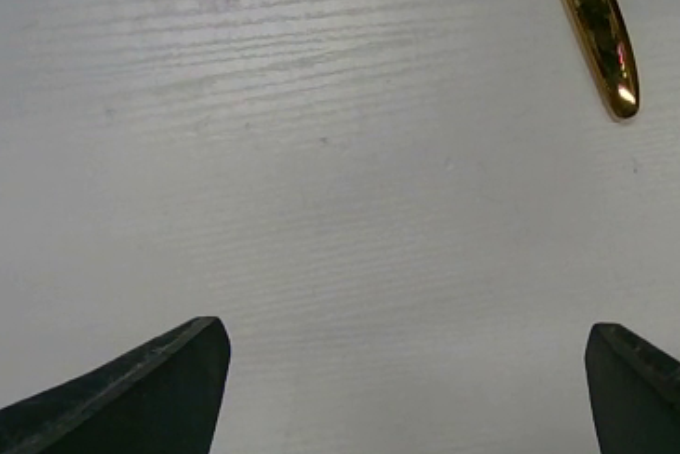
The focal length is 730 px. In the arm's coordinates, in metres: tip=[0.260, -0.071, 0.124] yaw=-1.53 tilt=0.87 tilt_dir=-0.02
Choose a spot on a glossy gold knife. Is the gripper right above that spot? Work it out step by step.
Glossy gold knife: at (586, 13)
Where the gripper would land: (396, 296)
Error right in the picture ≈ 0.066 m
Error up in the picture ≈ 0.099 m
Picture right, in the arm's axes = (cos(yaw), sin(yaw)) = (cos(-1.53), sin(-1.53)) = (0.041, -0.999)
Picture up, in the arm's axes = (-sin(yaw), cos(yaw)) = (0.999, 0.041)
Move = error right × picture right + error up × picture up = 0.066 × (0.041, -0.999) + 0.099 × (0.999, 0.041) = (0.102, -0.062) m
Target = tip + move = (0.260, -0.071) + (0.102, -0.062) = (0.362, -0.133) m
Distance to move = √(0.102² + (-0.062)²) = 0.119 m
Lined up (within 0.02 m)? 0.119 ≥ 0.02, so no
